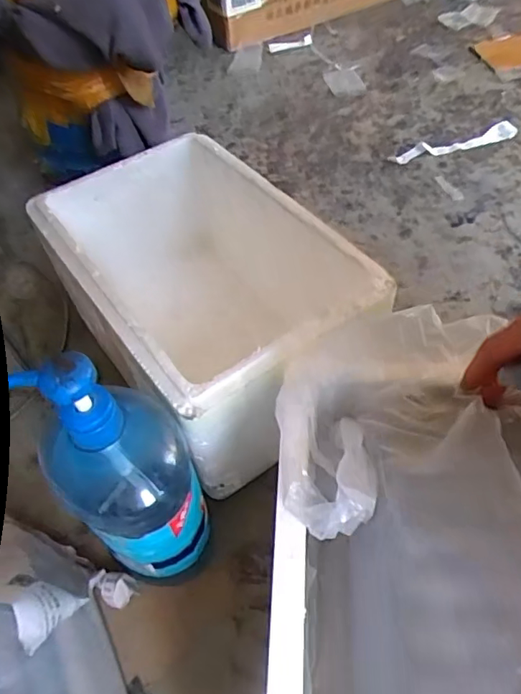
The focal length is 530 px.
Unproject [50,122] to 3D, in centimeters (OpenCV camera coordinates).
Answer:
(-28.3, -30.4, 71.0)

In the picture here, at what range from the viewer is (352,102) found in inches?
36.86

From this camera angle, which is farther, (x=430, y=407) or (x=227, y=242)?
(x=227, y=242)

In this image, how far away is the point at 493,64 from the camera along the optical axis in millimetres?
1031

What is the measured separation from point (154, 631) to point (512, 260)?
0.610 meters

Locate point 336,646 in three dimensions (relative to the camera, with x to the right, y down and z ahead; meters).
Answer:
(0.047, 0.186, 0.326)

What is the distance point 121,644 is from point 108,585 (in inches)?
2.01

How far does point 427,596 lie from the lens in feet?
0.952

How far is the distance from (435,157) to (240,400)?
2.091ft

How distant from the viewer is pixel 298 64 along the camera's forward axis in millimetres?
1014

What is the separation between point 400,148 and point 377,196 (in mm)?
139

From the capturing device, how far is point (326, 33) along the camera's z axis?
3.568 ft

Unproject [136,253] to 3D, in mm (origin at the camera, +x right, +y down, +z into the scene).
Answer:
(-149, -113, 632)

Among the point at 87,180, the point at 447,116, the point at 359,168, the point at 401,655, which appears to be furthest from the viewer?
the point at 447,116

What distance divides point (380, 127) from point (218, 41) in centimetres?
37.1

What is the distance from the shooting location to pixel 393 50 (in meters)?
1.076

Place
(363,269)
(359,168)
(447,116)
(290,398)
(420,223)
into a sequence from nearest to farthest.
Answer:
(290,398) < (363,269) < (420,223) < (359,168) < (447,116)

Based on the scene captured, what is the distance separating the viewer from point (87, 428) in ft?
1.054

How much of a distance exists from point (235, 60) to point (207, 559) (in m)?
0.900

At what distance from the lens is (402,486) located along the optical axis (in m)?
0.321

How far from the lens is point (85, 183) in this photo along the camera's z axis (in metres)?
0.554

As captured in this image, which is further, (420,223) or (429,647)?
(420,223)
